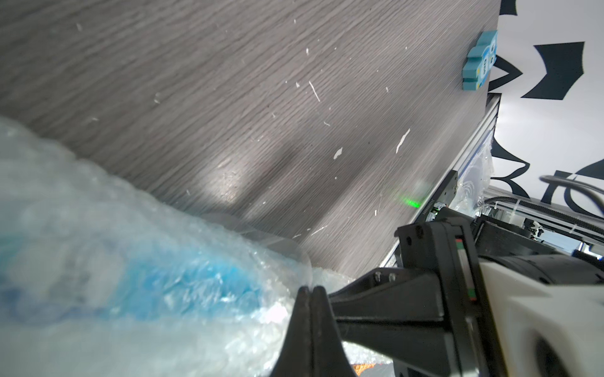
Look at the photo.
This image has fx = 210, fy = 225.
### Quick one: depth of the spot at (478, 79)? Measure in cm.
31.2 cm

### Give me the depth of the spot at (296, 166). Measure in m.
0.165 m

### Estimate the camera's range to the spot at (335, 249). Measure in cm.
23.6 cm

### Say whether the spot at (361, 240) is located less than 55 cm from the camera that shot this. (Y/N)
Y

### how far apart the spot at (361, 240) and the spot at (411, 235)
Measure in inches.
5.5 in

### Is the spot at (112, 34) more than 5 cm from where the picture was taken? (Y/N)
Y

